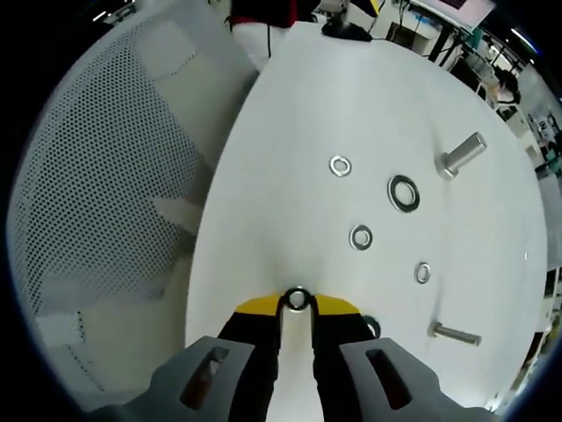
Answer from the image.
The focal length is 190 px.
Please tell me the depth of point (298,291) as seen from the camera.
approximately 12 cm
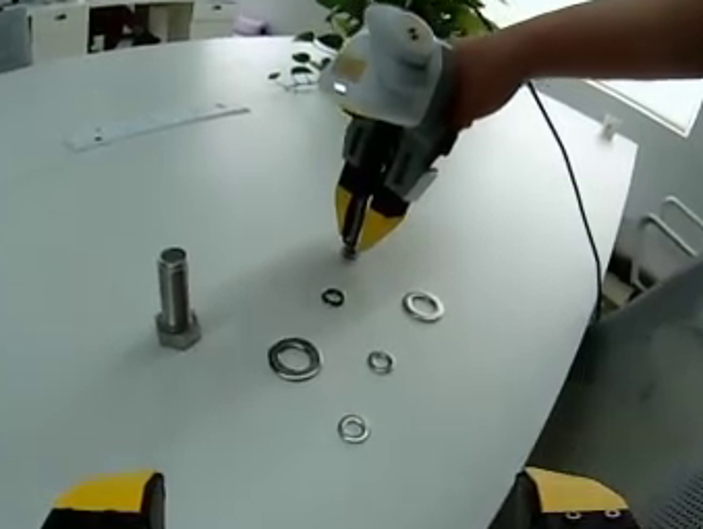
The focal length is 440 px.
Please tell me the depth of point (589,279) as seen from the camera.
approximately 48 cm
